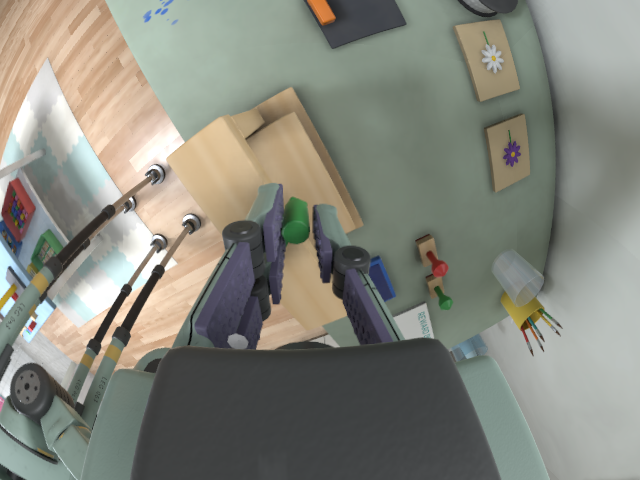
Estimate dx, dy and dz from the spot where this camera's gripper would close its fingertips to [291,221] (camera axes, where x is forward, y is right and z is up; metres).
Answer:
(-0.005, -0.003, 0.006)

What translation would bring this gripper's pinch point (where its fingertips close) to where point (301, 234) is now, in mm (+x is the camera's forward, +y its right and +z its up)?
(-1, 2, 0)

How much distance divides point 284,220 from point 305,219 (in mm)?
11

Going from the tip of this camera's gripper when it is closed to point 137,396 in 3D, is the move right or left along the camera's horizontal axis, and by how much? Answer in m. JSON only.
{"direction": "left", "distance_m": 0.022}

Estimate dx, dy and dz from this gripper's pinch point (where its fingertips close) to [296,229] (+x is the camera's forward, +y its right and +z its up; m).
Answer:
(-0.003, -0.001, 0.002)

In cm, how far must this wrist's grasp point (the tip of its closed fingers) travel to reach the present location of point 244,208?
5.5

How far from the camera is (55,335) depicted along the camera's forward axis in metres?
1.665

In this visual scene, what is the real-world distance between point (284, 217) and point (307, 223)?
0.049ft

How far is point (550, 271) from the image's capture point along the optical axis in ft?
1.487

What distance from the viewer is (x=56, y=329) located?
1597 millimetres

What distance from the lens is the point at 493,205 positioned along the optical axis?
0.354 m

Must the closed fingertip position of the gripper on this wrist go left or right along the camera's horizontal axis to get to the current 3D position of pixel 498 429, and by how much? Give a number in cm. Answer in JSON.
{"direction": "right", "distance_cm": 4.3}

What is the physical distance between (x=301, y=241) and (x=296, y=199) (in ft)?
0.100

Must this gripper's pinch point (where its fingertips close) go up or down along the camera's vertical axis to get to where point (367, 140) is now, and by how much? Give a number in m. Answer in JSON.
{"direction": "up", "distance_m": 0.119}

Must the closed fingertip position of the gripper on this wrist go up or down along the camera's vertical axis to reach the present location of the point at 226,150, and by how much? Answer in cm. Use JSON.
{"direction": "up", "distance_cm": 5.2}

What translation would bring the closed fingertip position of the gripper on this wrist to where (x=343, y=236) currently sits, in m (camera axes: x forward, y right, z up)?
(-0.018, 0.022, -0.002)

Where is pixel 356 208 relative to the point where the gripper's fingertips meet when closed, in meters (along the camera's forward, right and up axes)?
(0.207, 0.061, 0.040)

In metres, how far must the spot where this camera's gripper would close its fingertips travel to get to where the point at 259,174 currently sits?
0.053

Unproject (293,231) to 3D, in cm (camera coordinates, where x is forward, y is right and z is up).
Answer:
(13.0, -1.4, 0.4)

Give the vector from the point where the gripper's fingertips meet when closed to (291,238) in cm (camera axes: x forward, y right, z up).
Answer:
(-0.1, -0.4, -0.3)
